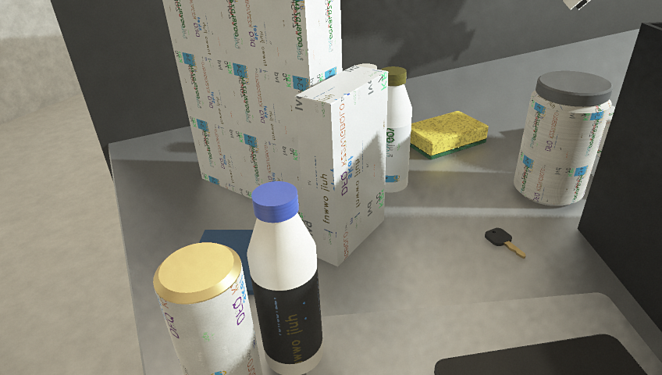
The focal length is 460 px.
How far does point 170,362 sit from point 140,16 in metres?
0.51

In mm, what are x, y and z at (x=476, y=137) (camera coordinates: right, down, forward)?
(214, -73, 672)

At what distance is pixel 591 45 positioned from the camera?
1079mm

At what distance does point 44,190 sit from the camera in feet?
8.01

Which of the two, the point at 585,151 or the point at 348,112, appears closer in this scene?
the point at 348,112

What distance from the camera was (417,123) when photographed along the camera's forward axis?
688mm

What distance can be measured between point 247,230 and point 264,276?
213 mm

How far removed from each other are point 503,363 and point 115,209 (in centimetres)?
224.3

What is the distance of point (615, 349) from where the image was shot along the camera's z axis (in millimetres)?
364

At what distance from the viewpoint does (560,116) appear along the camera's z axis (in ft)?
1.59

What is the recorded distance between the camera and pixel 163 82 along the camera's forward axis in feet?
2.39

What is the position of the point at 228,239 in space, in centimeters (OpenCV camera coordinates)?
(-11.3, 5.7, 50.6)

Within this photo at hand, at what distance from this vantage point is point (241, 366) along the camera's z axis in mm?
304

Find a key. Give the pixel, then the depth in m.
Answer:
[503, 239], 0.491 m

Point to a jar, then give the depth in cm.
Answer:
[562,136], 49.3 cm

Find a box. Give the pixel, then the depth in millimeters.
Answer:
(343, 158), 416 millimeters

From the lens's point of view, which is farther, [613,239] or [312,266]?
[613,239]

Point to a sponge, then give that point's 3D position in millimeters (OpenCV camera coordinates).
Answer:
(446, 134), at (165, -75, 653)

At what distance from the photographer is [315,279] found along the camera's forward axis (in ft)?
1.09

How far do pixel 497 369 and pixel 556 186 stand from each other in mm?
258

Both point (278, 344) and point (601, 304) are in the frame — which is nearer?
point (278, 344)
